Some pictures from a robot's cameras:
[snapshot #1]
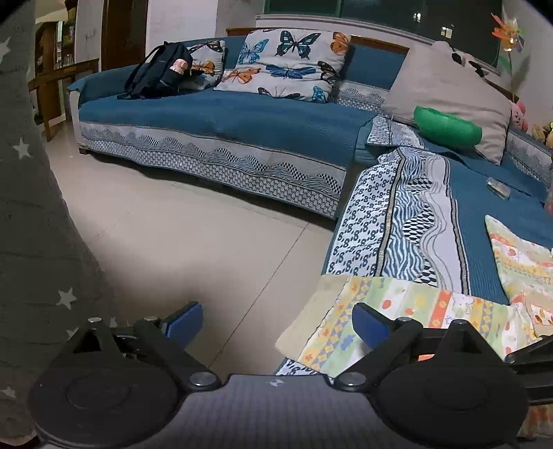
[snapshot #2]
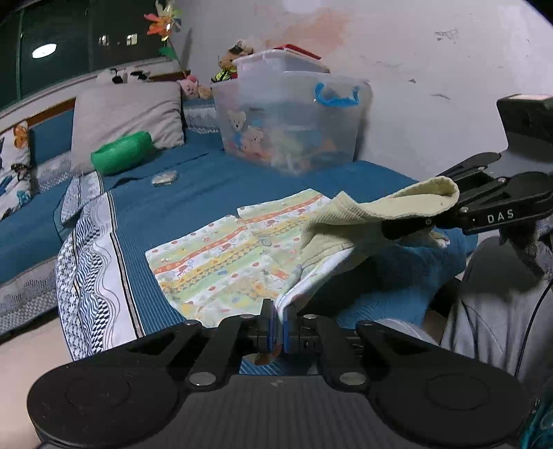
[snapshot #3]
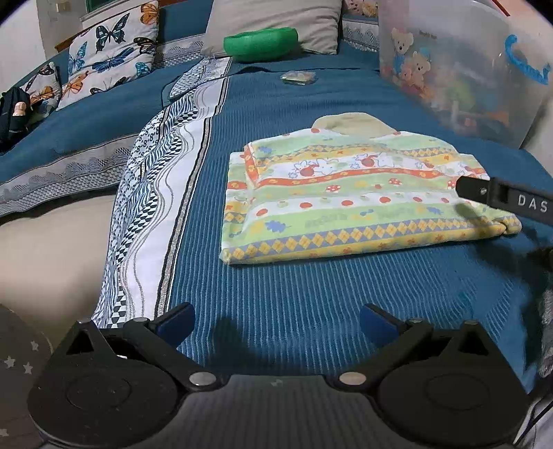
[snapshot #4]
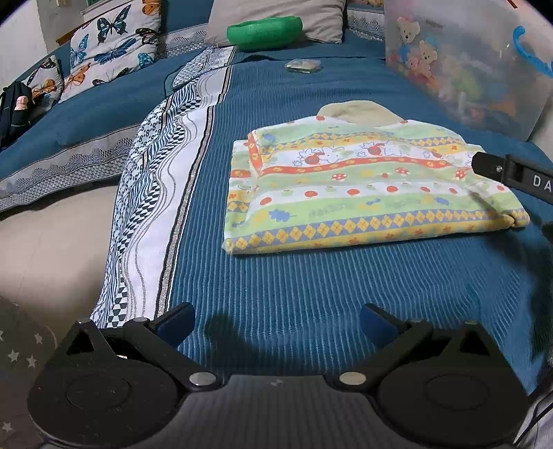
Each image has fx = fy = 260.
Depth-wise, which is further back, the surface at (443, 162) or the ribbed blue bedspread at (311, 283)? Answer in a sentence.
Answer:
Of the surface at (443, 162) and the ribbed blue bedspread at (311, 283), the more distant from the viewpoint is the surface at (443, 162).
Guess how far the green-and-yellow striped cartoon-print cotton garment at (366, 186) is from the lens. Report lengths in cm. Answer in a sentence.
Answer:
The green-and-yellow striped cartoon-print cotton garment at (366, 186) is at a depth of 20.3 centimeters.
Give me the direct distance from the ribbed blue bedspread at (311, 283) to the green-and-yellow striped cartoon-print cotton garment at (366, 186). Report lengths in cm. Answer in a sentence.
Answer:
The actual distance between the ribbed blue bedspread at (311, 283) and the green-and-yellow striped cartoon-print cotton garment at (366, 186) is close to 9.4 centimeters.
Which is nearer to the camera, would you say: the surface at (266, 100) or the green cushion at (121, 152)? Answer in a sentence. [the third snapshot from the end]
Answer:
The surface at (266, 100) and the green cushion at (121, 152) differ in depth, and the closer of them is the surface at (266, 100).
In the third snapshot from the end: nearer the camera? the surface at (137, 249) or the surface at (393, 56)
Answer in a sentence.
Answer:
Comparing the surface at (137, 249) and the surface at (393, 56), the smaller distance from the camera belongs to the surface at (137, 249).
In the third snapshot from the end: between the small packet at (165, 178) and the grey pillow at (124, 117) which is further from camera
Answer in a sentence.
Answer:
Of the small packet at (165, 178) and the grey pillow at (124, 117), the one sitting further away is the grey pillow.
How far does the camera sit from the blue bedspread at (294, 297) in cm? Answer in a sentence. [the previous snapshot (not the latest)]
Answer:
The camera is separated from the blue bedspread at (294, 297) by 17.9 centimeters.
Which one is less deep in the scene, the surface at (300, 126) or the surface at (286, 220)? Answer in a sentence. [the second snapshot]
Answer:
Out of the surface at (300, 126) and the surface at (286, 220), closest to the camera is the surface at (286, 220).
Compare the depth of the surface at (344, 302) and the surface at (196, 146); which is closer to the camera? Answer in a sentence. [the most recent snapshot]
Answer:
Between the surface at (344, 302) and the surface at (196, 146), the lens is nearest to the surface at (344, 302).
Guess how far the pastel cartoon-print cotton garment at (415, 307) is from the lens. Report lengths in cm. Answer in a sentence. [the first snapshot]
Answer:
The pastel cartoon-print cotton garment at (415, 307) is at a depth of 18.4 centimeters.
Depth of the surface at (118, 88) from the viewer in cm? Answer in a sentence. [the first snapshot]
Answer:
The distance from the camera to the surface at (118, 88) is 113.9 centimeters.
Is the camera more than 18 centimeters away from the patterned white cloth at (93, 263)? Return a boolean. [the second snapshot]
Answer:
true
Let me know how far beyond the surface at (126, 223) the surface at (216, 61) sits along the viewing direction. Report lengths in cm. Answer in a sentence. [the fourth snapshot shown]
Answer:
The surface at (216, 61) sits deeper in the scene than the surface at (126, 223), by 38.1 centimeters.
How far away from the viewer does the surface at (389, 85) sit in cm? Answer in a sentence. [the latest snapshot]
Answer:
From the lens, the surface at (389, 85) is about 39.6 centimeters away.
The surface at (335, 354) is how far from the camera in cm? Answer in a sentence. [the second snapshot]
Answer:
The scene depth at the surface at (335, 354) is 7.3 centimeters.
